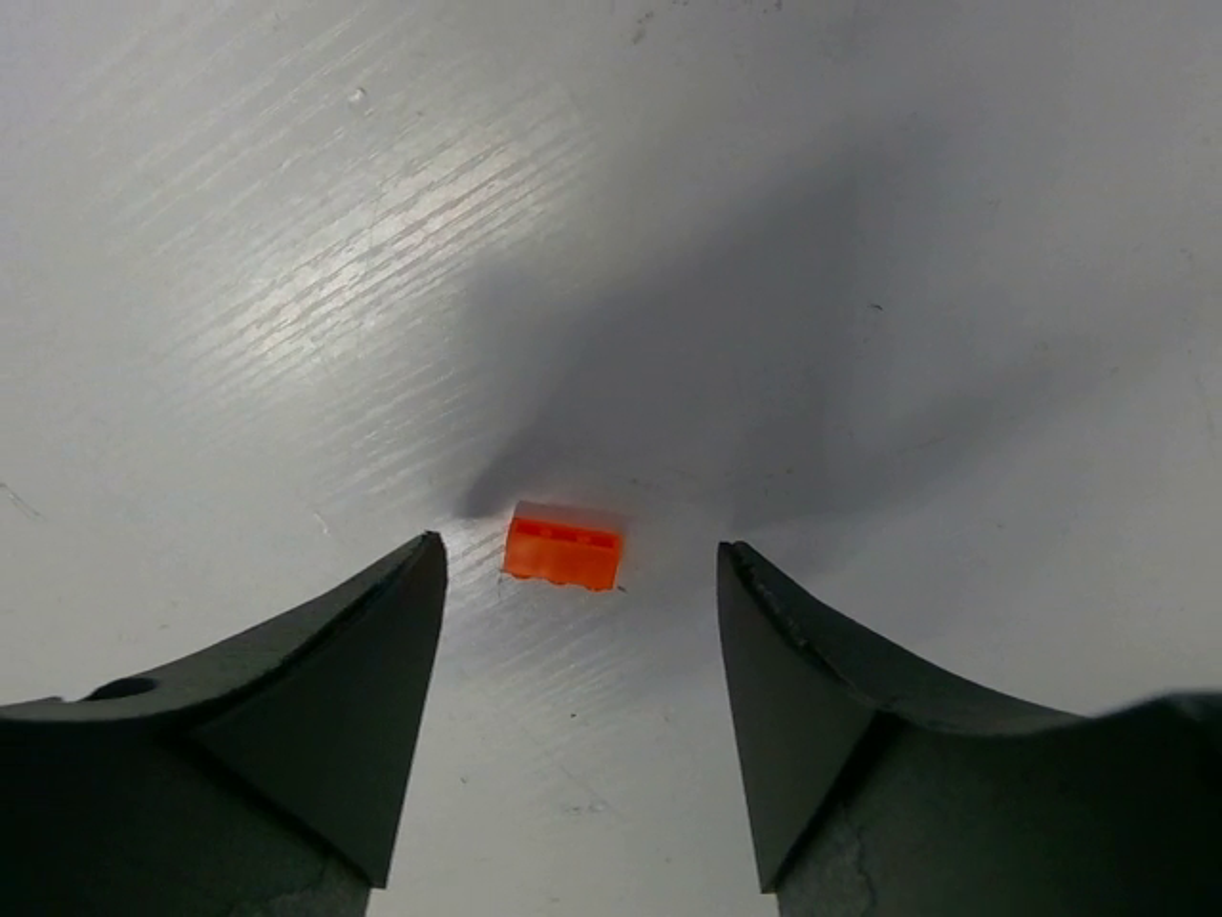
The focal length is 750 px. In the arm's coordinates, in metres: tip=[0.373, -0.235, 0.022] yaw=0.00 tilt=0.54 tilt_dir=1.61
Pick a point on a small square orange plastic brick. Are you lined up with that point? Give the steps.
Small square orange plastic brick: at (562, 553)
Going straight down, the gripper lands at: (581, 532)
Error right in the image: about -0.004 m
Error up in the image: about -0.004 m
Image right, in the arm's axes = (cos(yaw), sin(yaw)) = (cos(0.00), sin(0.00)) = (1.000, 0.000)
Image up, in the arm's axes = (-sin(yaw), cos(yaw)) = (0.000, 1.000)
Move = error right * image right + error up * image up = -0.004 * (1.000, 0.000) + (-0.004) * (0.000, 1.000) = (-0.004, -0.004) m
Target = tip + move = (0.373, -0.235) + (-0.004, -0.004) = (0.369, -0.239) m
Length of the move = sqrt((-0.004)^2 + (-0.004)^2) = 0.006 m
Lined up (within 0.02 m)? 0.006 < 0.02, so yes
